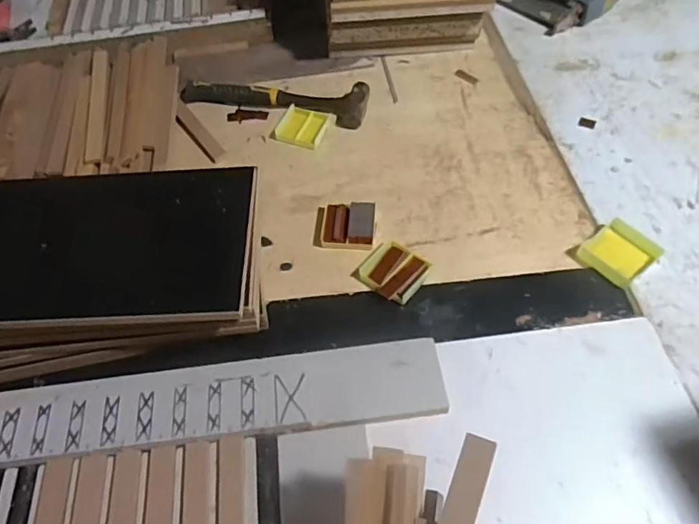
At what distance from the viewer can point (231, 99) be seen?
0.78 metres

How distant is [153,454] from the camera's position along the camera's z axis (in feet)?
1.55

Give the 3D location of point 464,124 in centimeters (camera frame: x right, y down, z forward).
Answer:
(16.3, -19.5, 74.5)

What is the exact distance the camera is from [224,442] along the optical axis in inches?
18.74

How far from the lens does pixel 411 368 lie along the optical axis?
516mm

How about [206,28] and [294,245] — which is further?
[206,28]

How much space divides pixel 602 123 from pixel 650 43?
0.681 ft

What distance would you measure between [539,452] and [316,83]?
593 millimetres

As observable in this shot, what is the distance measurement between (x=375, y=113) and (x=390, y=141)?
62mm

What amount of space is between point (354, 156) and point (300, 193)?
0.315ft

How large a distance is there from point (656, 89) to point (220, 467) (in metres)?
0.76

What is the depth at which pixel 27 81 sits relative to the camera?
0.81 meters

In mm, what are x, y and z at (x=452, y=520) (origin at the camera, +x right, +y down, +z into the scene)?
(66, 167, 345)

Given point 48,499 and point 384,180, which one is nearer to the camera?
point 48,499

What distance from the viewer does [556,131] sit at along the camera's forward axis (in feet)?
2.38

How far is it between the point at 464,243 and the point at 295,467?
0.32 metres

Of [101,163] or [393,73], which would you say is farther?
[393,73]

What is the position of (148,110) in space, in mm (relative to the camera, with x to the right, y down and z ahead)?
(-291, -220, 748)

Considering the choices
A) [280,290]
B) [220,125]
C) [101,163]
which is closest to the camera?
[280,290]

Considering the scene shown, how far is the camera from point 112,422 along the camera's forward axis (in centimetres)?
47.5

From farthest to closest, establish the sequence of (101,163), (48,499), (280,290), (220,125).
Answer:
1. (220,125)
2. (101,163)
3. (280,290)
4. (48,499)

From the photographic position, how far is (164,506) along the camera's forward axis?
0.45m

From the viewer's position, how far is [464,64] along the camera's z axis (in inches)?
32.17
